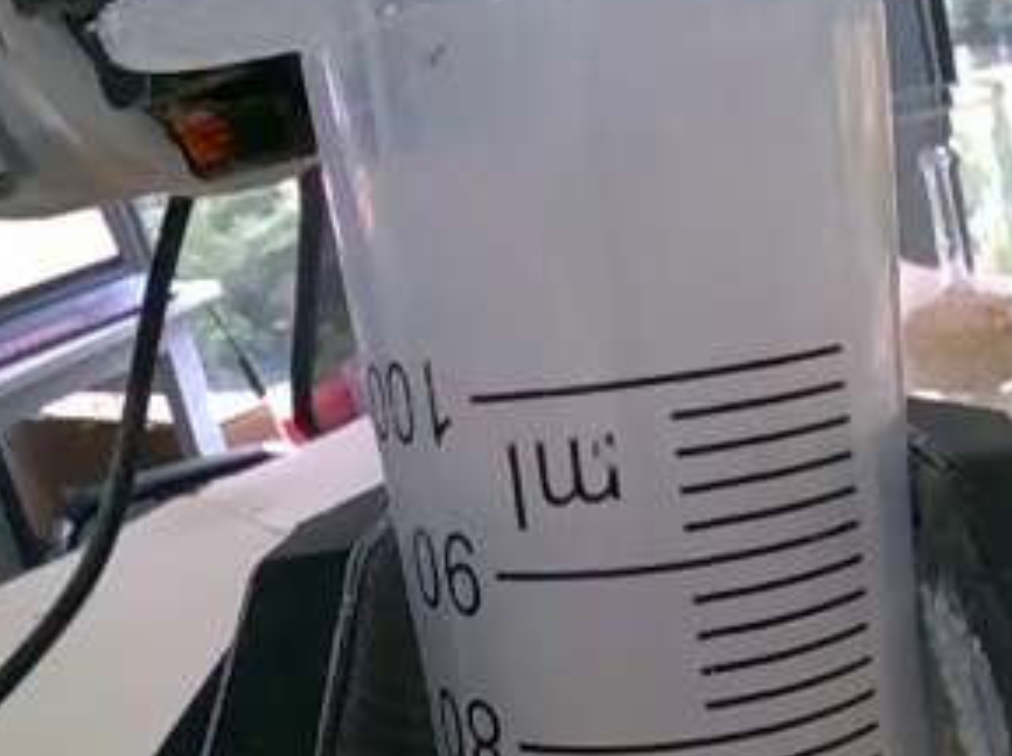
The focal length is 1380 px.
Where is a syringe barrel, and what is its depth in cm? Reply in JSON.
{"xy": [607, 110], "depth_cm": 7.3}
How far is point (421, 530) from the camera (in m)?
0.082
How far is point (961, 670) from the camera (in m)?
0.078
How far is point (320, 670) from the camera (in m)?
0.076
